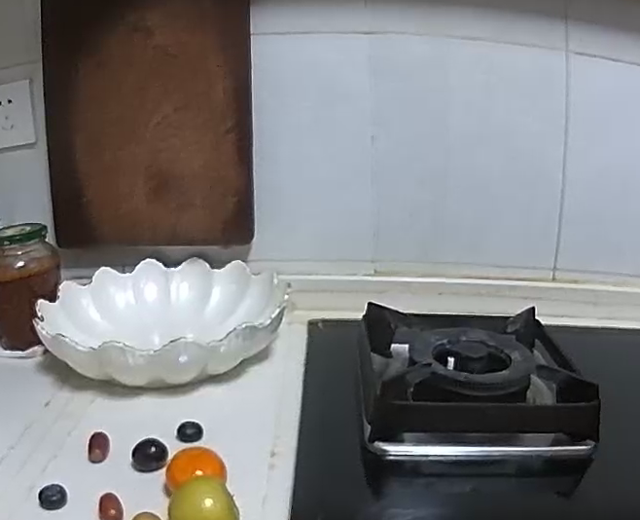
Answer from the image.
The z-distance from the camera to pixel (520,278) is 79 centimetres.
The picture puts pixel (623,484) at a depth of 42 centimetres.
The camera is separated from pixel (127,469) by 44 centimetres.
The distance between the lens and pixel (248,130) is 71 centimetres.
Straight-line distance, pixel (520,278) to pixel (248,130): 40 centimetres.
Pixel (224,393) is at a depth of 57 centimetres.
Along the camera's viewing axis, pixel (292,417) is 53 centimetres out.
